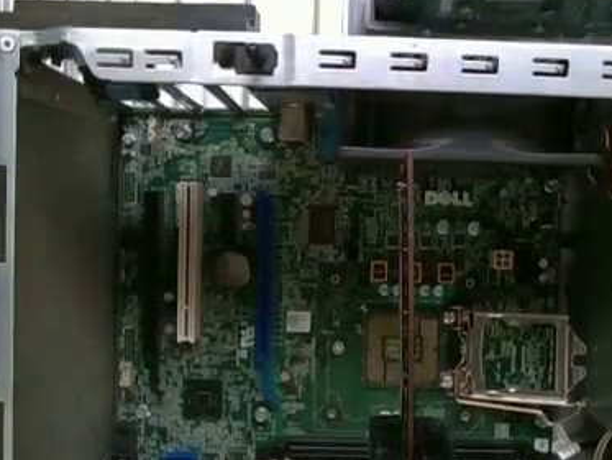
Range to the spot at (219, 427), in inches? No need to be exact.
14 in
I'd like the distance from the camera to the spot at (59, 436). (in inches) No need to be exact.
12 in
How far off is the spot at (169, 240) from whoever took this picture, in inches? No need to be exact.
14 in
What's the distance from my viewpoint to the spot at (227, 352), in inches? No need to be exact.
14 in
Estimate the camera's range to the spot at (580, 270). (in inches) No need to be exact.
14 in
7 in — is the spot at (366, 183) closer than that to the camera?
No
